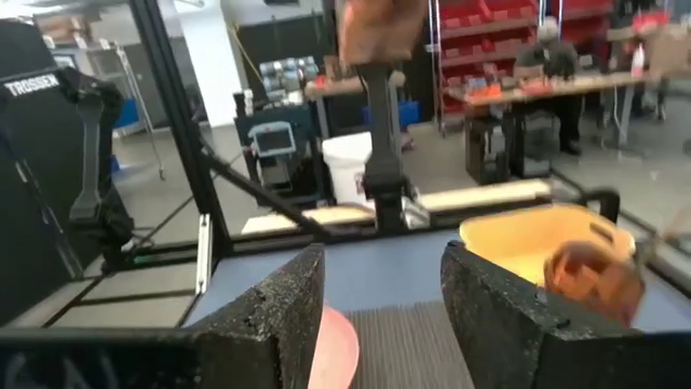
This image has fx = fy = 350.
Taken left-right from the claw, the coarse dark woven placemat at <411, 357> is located 70mm to the right.
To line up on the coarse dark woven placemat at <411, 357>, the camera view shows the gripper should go down.
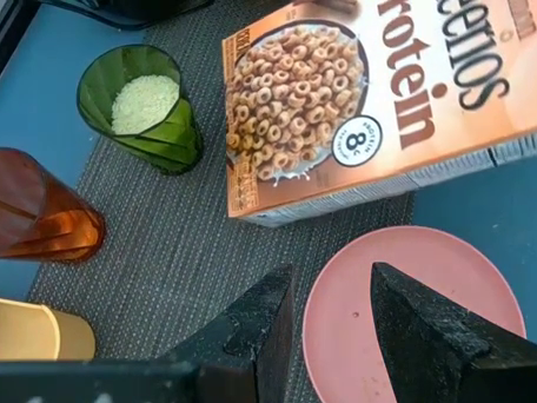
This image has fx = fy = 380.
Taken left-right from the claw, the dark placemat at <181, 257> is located 135mm to the left.
